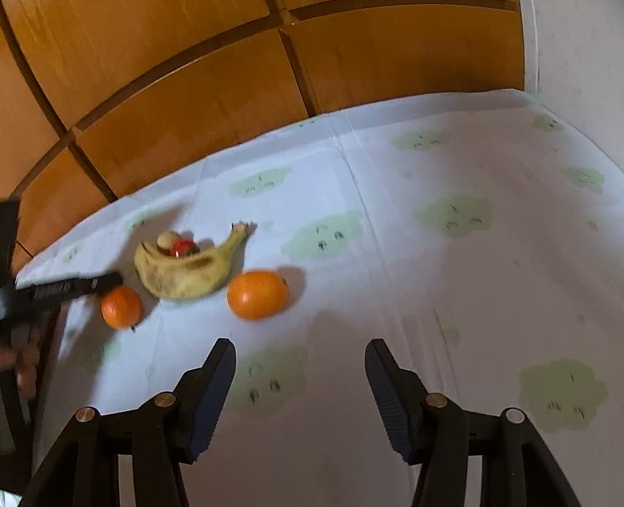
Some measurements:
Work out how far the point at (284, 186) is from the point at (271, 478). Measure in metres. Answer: 0.250 m
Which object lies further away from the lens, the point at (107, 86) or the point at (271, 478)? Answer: the point at (107, 86)
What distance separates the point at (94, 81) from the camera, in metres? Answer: 0.270 m
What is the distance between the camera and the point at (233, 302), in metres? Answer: 0.176 m
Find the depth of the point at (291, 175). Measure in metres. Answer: 0.292 m
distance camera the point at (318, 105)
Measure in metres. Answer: 0.370 m
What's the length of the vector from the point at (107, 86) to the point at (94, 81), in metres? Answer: 0.027 m
